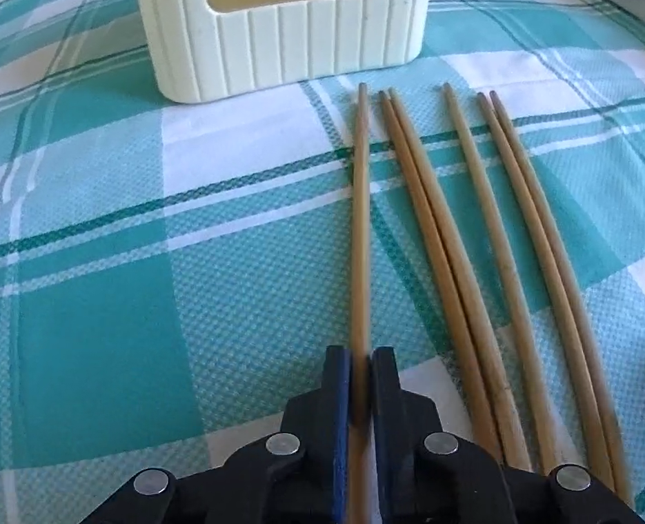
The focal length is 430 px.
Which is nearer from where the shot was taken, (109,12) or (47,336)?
(47,336)

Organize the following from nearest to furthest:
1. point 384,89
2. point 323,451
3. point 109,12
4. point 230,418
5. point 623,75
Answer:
point 323,451 < point 230,418 < point 384,89 < point 623,75 < point 109,12

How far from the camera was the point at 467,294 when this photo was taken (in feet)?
0.439

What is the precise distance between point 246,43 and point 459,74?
12.4cm

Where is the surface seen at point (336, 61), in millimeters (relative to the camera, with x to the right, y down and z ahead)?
(6, -108, 211)

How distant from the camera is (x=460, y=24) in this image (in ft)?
0.886

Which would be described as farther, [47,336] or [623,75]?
[623,75]

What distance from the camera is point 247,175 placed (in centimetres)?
17.4

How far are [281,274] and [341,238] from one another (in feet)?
0.084

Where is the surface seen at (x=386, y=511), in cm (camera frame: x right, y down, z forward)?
(1.1, 4.5, 6.7)

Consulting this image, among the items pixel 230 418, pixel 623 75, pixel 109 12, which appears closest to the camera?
pixel 230 418

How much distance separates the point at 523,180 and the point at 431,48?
129mm

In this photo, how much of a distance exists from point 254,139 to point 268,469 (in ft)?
0.490

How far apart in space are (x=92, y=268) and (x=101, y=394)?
2.01 inches

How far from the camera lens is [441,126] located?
0.633 ft

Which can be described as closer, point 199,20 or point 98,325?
point 98,325

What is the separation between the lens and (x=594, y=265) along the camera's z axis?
14.5 cm

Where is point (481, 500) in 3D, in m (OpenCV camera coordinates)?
(0.026, 0.041, 0.061)

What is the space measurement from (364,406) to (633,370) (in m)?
0.098

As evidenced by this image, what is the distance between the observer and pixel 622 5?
319 millimetres

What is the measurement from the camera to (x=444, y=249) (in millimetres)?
147

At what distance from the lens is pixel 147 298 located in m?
0.140

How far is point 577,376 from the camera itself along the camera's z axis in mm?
116
